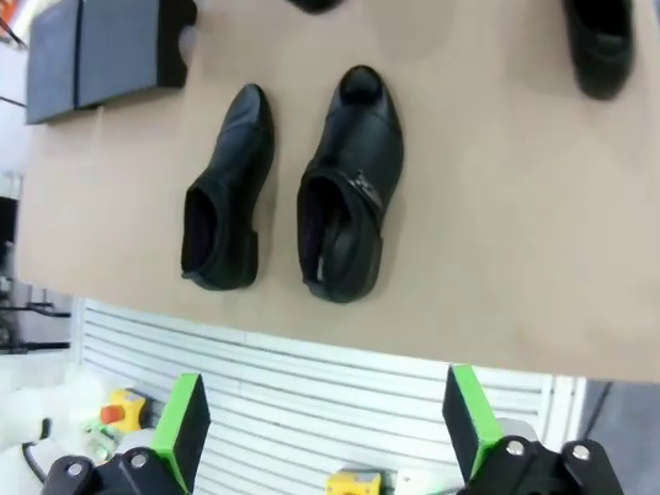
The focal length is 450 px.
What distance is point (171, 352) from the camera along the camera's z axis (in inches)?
31.49

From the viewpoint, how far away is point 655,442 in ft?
3.233

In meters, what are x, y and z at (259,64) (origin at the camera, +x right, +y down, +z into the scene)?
(-0.099, -0.259, 0.594)

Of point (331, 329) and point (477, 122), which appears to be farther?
point (331, 329)

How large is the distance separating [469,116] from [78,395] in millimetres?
888

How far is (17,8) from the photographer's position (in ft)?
9.790

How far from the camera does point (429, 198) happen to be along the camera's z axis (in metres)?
0.481

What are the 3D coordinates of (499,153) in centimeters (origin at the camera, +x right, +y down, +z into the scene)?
(18.2, -10.1, 45.1)

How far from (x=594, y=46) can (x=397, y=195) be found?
26.6 centimetres

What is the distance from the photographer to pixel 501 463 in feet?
0.296

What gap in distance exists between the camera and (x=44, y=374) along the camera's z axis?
1045mm

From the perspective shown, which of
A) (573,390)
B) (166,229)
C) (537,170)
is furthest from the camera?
(166,229)

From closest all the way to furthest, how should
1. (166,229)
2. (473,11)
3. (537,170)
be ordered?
(537,170), (473,11), (166,229)

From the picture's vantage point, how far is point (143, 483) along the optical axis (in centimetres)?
8.6

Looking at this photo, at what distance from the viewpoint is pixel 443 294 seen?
0.466 metres

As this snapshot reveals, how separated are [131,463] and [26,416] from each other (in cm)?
83.7

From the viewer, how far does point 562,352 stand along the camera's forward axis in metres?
0.407

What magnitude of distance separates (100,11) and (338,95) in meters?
0.487

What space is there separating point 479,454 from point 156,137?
691mm

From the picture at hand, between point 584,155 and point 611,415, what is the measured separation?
1041mm

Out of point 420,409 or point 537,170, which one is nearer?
point 537,170

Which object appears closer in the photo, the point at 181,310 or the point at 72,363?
the point at 181,310

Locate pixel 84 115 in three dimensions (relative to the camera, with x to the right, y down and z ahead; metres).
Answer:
(-0.490, -0.266, 0.776)
